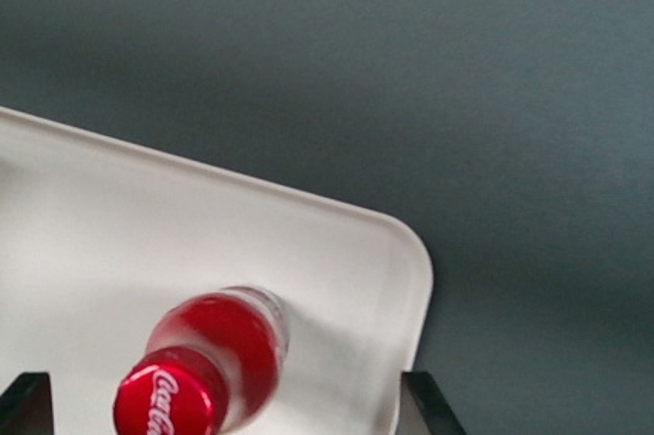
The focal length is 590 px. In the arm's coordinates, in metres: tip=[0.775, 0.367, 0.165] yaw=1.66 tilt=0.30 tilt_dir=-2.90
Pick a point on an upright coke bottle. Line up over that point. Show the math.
Upright coke bottle: at (204, 376)
Going straight down, the gripper lands at: (231, 365)
Gap right in the image ≈ -0.006 m
Gap up in the image ≈ 0.001 m
Image right, in the arm's axes = (cos(yaw), sin(yaw)) = (cos(1.66), sin(1.66)) = (-0.089, 0.996)
Image up, in the arm's axes = (-sin(yaw), cos(yaw)) = (-0.996, -0.089)
Move = gap right * image right + gap up * image up = -0.006 * (-0.089, 0.996) + 0.001 * (-0.996, -0.089) = (0.000, -0.006) m
Target = tip + move = (0.775, 0.367) + (0.000, -0.006) = (0.775, 0.361) m
Distance to move = sqrt(0.000^2 + (-0.006)^2) = 0.006 m
Lined up to begin with (within 0.02 m)? 0.006 < 0.02, so yes
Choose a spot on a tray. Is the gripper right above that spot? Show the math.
Tray: at (372, 256)
Going straight down, the gripper lands at: (231, 365)
Gap right in the image ≈ 0.066 m
Gap up in the image ≈ 0.038 m
Image right, in the arm's axes = (cos(yaw), sin(yaw)) = (cos(1.66), sin(1.66)) = (-0.089, 0.996)
Image up, in the arm's axes = (-sin(yaw), cos(yaw)) = (-0.996, -0.089)
Move = gap right * image right + gap up * image up = 0.066 * (-0.089, 0.996) + 0.038 * (-0.996, -0.089) = (-0.044, 0.062) m
Target = tip + move = (0.775, 0.367) + (-0.044, 0.062) = (0.731, 0.429) m
Distance to move = sqrt((-0.044)^2 + 0.062^2) = 0.076 m
Lined up (within 0.02 m)? 0.076 >= 0.02, so no
